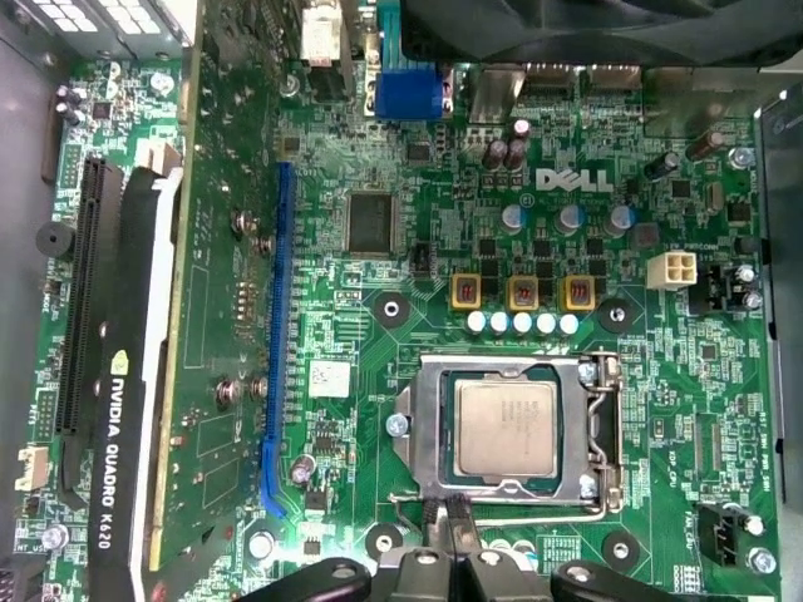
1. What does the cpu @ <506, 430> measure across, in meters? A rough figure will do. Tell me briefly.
The cpu @ <506, 430> is approximately 0.03 m in width.
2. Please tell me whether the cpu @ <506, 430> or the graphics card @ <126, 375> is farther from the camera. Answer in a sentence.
Of the cpu @ <506, 430> and the graphics card @ <126, 375>, the more remote from the camera is the cpu.
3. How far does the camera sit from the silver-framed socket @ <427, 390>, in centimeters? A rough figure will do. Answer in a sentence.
The estimated depth of the silver-framed socket @ <427, 390> from the camera is 16 cm.
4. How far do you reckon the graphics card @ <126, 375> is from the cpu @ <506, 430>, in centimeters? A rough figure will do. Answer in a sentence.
The distance of the graphics card @ <126, 375> from the cpu @ <506, 430> is about 11 cm.
